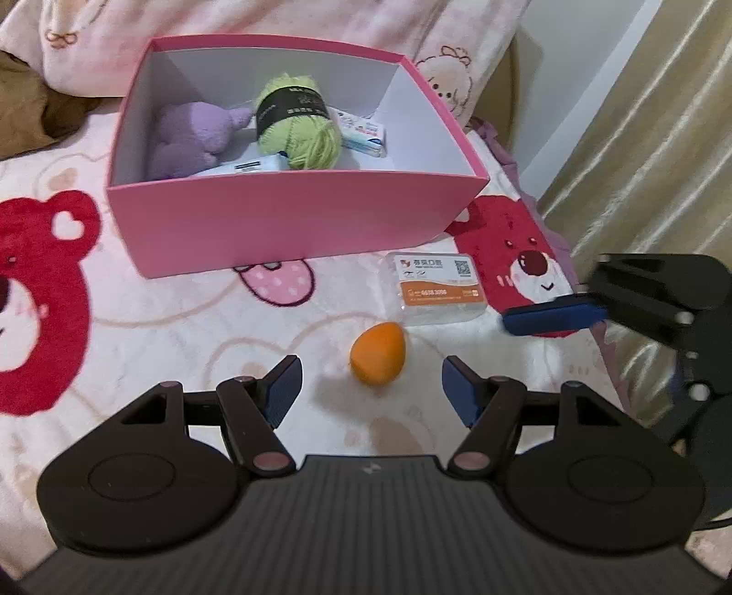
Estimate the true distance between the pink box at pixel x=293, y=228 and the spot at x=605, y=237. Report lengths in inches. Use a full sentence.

The segment joining the pink box at pixel x=293, y=228 and the spot at x=605, y=237 has a length of 26.5 inches.

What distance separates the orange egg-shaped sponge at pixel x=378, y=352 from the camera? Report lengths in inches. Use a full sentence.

The orange egg-shaped sponge at pixel x=378, y=352 appears at a camera distance of 9.2 inches.

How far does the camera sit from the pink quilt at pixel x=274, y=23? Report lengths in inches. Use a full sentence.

The pink quilt at pixel x=274, y=23 is at a depth of 11.1 inches.

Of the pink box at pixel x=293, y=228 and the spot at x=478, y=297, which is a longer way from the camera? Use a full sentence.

Between the pink box at pixel x=293, y=228 and the spot at x=478, y=297, the object deeper in the scene is the spot at x=478, y=297.

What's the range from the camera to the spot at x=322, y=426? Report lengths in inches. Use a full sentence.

The spot at x=322, y=426 has a depth from the camera of 8.6 inches.

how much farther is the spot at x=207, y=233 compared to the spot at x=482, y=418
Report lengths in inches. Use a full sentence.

The camera's distance to the spot at x=207, y=233 is greater than its distance to the spot at x=482, y=418 by 5.2 inches.

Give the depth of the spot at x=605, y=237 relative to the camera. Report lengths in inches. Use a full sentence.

The spot at x=605, y=237 has a depth from the camera of 23.7 inches.

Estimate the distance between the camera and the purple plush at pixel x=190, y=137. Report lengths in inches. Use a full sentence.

The camera's distance to the purple plush at pixel x=190, y=137 comes out to 10.2 inches.

